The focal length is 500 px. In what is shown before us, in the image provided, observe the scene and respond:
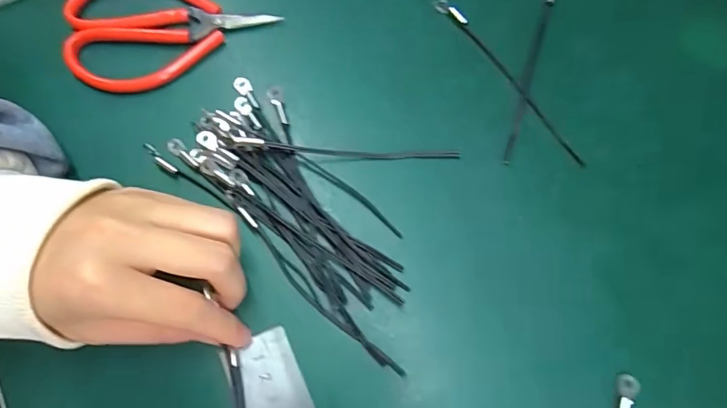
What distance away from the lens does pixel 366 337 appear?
24.2 cm

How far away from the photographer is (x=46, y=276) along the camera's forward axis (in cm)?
18.2

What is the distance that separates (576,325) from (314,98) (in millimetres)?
180

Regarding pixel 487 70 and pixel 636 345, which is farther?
pixel 487 70

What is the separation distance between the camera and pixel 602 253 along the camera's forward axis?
25.1cm

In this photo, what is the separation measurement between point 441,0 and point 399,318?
7.35 inches

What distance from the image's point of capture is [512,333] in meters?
0.242

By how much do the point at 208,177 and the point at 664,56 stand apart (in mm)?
260

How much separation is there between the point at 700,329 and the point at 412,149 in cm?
16.7

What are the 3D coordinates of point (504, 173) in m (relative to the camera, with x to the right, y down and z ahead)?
(0.075, -0.016, 0.265)

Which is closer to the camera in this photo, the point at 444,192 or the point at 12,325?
the point at 12,325

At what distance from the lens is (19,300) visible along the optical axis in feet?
0.701

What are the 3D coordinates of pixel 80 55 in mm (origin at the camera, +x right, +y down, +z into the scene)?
(-157, -82, 285)

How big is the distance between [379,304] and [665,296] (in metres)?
0.142

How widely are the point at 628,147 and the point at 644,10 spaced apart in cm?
8.7

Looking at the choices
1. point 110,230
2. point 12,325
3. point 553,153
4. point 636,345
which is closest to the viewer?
point 110,230

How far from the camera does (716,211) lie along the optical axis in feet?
0.839

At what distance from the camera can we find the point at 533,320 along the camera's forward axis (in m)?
0.242

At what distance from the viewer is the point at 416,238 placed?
256 mm

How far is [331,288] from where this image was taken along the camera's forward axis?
9.74 inches

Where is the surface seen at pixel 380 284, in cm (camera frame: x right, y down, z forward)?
(0.9, 4.0, 24.8)

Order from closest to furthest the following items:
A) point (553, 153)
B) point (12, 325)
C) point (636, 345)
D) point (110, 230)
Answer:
point (110, 230), point (12, 325), point (636, 345), point (553, 153)
